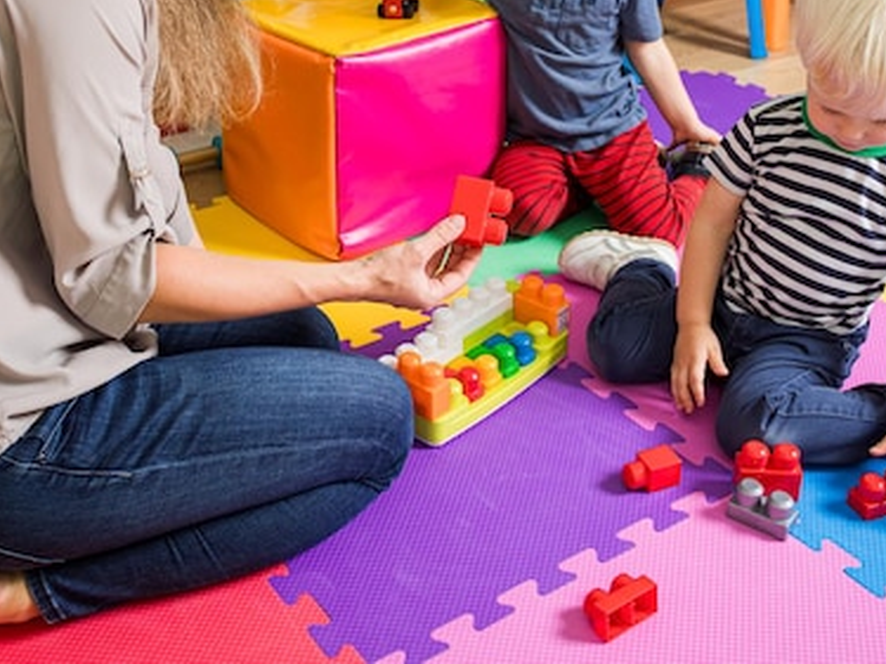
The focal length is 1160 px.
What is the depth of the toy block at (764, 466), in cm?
131.3
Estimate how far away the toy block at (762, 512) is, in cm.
128.1
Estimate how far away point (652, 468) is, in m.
1.345
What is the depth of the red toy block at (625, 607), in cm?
115.0
